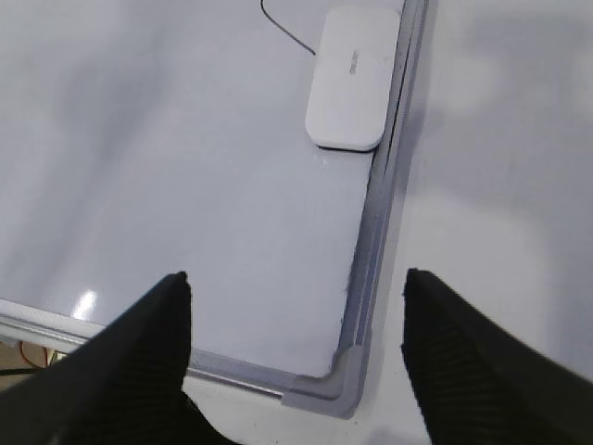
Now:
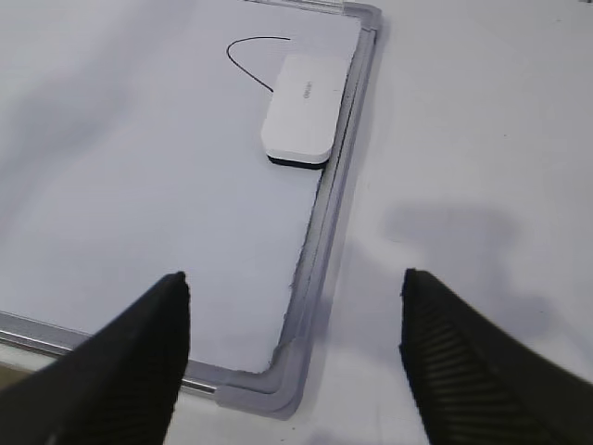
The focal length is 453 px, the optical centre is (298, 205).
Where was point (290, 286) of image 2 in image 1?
[345, 289]
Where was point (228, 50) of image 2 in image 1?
[263, 5]
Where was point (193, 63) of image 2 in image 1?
[227, 27]
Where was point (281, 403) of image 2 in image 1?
[342, 409]
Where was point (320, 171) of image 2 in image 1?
[370, 156]
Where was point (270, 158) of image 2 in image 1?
[316, 144]
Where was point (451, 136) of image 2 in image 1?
[521, 95]
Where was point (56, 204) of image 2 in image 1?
[118, 209]
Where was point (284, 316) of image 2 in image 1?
[341, 321]
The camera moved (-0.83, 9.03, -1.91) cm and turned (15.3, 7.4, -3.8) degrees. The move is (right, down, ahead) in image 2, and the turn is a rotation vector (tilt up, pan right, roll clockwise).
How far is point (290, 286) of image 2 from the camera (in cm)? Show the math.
Match in image 1: (345, 289)
Lens distortion: small
Corrected for the turn = (345, 289) rotated by (-15.3, -7.4, 3.8) degrees = (277, 425)
Shift in y = 425 − 286 = 139 px
Pixels from centre = 425 − 205 = 220 px
Depth = (focal length × move down − pixels from centre × move ahead) / shift = (453 × 9.03 − 220 × (-1.91)) / 139 = (4090.59 − (-420.2)) / 139 = 4510.79 / 139 = 32.5 cm
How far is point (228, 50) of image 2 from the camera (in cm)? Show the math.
Match in image 1: (263, 5)
Lens distortion: small
Corrected for the turn = (263, 5) rotated by (-15.3, -7.4, 3.8) degrees = (217, 132)
Shift in y = 132 − 50 = 82 px
Pixels from centre = 132 − 205 = -73 px
Depth = (focal length × move down − pixels from centre × move ahead) / shift = (453 × 9.03 − (-73) × (-1.91)) / 82 = (4090.59 − 139.43) / 82 = 3951.16 / 82 = 48.2 cm
